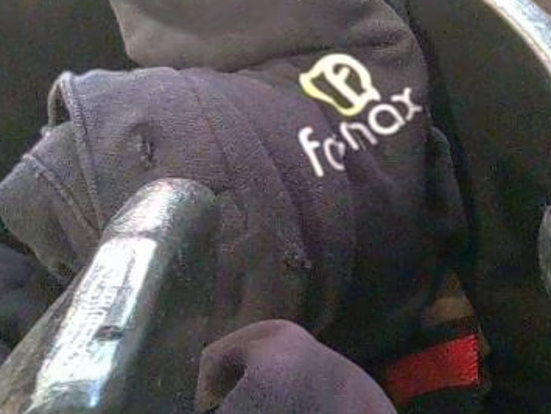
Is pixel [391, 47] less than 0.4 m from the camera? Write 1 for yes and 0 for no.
1
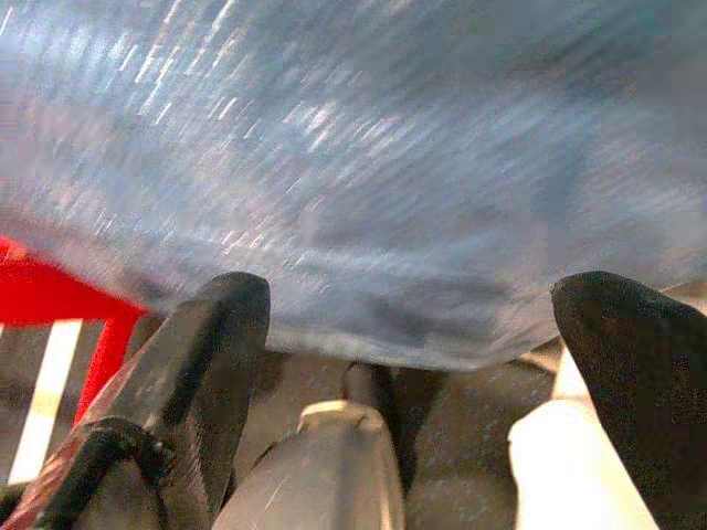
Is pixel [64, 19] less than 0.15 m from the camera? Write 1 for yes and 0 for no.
1
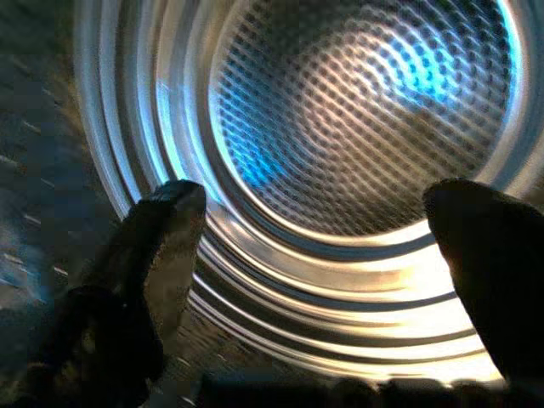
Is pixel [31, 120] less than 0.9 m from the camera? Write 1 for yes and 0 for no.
1
